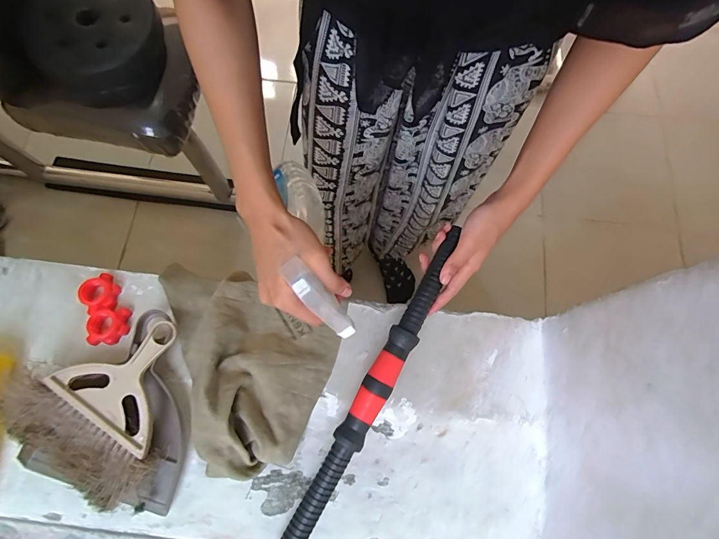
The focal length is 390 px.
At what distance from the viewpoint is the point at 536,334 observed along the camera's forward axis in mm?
464

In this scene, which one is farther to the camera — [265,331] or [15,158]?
[15,158]

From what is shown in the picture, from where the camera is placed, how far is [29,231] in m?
1.12

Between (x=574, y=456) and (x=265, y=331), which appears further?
(x=265, y=331)

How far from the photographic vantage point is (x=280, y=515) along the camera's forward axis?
1.336ft

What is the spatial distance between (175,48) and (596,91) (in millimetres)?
621

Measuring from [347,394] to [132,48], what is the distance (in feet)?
1.85

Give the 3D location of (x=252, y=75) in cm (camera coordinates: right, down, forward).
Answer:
(-9.3, -16.8, 33.9)

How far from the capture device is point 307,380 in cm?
43.3

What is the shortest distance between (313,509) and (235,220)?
0.91 m

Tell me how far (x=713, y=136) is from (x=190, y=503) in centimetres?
159.7

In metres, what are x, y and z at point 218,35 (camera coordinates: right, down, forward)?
(-0.114, -0.190, 0.316)

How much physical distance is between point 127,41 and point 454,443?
684mm

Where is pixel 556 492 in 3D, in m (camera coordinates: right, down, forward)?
(0.201, 0.227, 0.399)

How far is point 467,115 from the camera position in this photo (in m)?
0.50

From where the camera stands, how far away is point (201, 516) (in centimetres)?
40.5

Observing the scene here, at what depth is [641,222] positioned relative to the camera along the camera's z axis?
3.601 ft

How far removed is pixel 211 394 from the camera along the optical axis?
38.5 cm

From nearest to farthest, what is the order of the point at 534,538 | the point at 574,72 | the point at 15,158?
1. the point at 574,72
2. the point at 534,538
3. the point at 15,158

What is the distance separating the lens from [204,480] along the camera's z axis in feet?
1.36

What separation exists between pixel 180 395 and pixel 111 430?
0.228 ft

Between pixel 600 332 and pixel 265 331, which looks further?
pixel 265 331

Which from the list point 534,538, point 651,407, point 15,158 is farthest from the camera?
point 15,158
